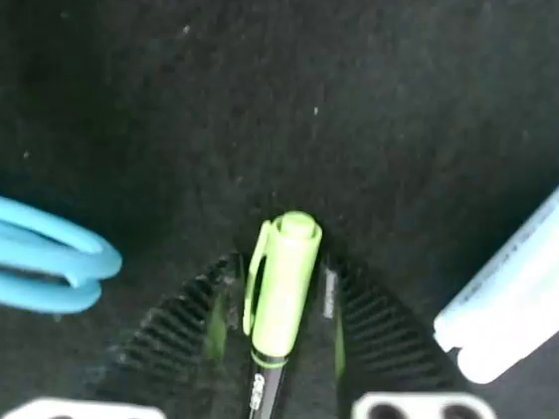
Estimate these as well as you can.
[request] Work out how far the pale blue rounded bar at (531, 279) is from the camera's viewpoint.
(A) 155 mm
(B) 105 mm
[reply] B
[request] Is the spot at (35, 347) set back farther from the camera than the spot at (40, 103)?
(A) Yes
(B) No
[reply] A
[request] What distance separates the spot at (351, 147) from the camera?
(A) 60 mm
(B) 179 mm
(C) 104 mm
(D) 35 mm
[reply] C
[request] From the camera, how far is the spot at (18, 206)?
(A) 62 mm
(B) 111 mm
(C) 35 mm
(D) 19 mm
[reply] B
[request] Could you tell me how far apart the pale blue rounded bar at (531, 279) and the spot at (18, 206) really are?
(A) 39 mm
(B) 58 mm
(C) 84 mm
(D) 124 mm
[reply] D
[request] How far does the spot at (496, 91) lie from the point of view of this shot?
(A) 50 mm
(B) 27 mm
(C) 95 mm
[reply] C
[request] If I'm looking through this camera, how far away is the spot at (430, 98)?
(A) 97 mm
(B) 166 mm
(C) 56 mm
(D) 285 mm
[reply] A
